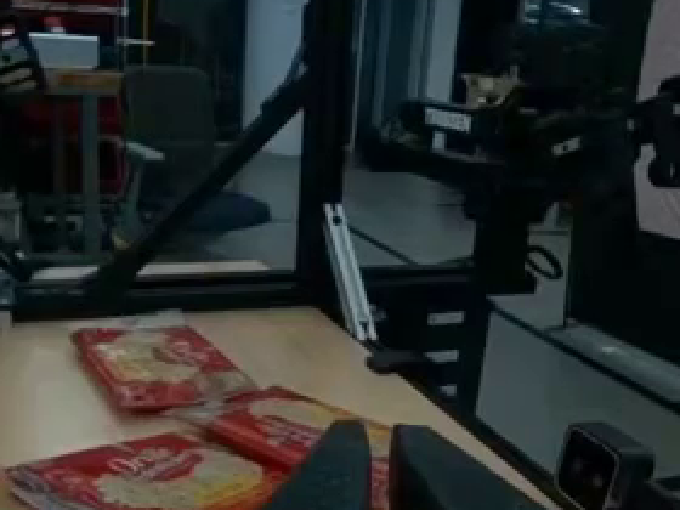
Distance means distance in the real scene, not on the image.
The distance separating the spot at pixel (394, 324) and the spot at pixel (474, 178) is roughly 167 mm.
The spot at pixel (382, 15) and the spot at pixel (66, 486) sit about 4164 mm from each other.
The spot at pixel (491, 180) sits 793 mm from the camera.
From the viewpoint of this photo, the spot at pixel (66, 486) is 380 mm away.
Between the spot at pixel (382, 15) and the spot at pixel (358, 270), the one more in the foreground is the spot at pixel (358, 270).
